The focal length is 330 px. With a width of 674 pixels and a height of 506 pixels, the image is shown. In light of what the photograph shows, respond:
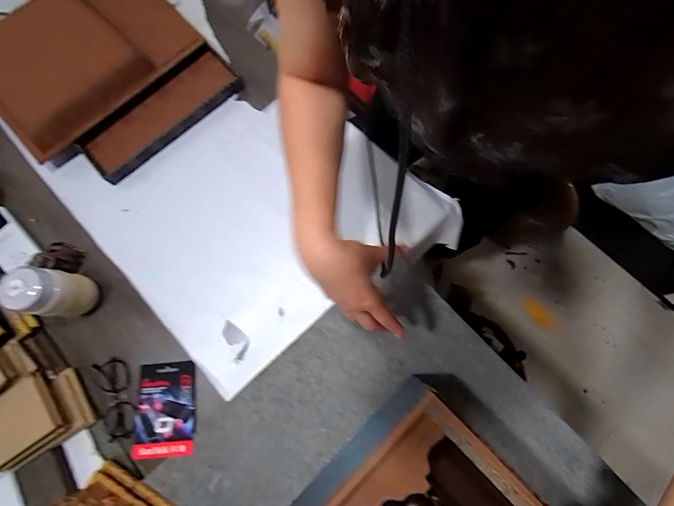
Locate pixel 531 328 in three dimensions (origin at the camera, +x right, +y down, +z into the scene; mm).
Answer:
(794, 306, 1342)

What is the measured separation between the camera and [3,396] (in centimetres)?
55.4

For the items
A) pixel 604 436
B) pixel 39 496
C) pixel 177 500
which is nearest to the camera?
pixel 177 500

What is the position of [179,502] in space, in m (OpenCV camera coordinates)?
(-0.258, 0.409, 0.548)

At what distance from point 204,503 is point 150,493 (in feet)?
0.291

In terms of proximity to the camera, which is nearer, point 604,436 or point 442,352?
point 442,352

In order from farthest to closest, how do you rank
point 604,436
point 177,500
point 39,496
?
point 604,436 → point 39,496 → point 177,500

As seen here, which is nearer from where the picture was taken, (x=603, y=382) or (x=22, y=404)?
(x=22, y=404)

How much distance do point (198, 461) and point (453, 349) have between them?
47.5 cm

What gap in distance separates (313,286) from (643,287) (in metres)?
1.421

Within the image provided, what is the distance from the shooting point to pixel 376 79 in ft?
0.972

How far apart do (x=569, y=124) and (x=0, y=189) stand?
1.015m

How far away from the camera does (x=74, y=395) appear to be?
590 millimetres

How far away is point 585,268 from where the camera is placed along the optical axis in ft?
4.392

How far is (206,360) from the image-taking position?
604 mm

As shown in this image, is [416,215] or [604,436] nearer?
[416,215]

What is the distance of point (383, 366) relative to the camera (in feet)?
1.901

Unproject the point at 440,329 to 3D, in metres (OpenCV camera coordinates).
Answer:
(0.185, 0.136, 0.592)

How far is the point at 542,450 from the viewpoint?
539 millimetres

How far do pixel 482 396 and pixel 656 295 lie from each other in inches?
47.86

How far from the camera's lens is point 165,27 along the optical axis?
2.698 feet

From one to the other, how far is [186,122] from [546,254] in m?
1.372

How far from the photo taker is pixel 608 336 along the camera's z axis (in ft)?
4.223
